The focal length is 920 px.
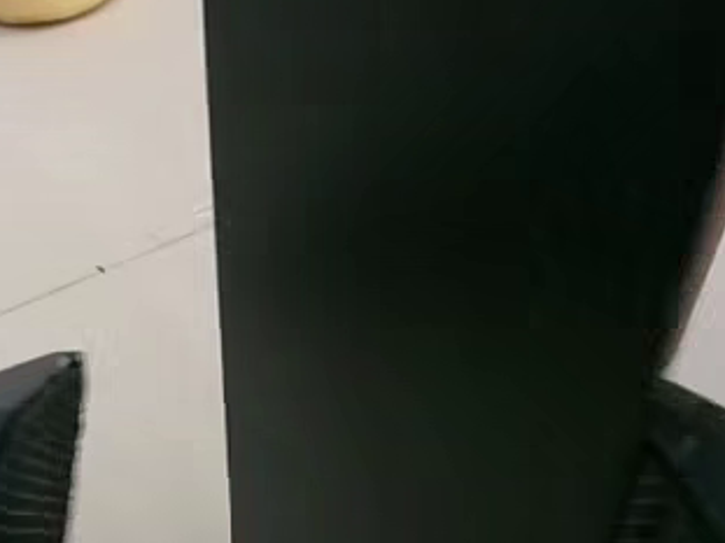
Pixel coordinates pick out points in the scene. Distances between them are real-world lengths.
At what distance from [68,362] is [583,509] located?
0.05 m

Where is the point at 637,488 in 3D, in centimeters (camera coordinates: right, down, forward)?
(2.1, 1.7, 7.6)

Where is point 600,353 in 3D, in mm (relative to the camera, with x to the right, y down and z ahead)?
(16, 6, 67)

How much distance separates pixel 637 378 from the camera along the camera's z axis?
67 millimetres

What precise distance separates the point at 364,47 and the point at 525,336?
0.03 m

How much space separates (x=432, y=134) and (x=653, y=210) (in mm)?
16

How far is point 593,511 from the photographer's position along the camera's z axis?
75 mm

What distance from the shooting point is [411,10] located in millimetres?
68

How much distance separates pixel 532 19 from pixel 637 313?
0.90 inches

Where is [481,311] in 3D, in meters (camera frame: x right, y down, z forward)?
(0.009, 0.003, 0.072)

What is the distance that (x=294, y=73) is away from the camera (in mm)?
75

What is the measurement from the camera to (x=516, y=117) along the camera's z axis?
0.233ft

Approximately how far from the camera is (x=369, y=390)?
3.41 inches

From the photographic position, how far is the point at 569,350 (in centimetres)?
6.9

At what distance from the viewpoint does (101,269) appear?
0.834 ft

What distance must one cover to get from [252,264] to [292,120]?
0.02 metres

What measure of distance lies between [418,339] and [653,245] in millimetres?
20

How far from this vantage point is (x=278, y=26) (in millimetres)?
74
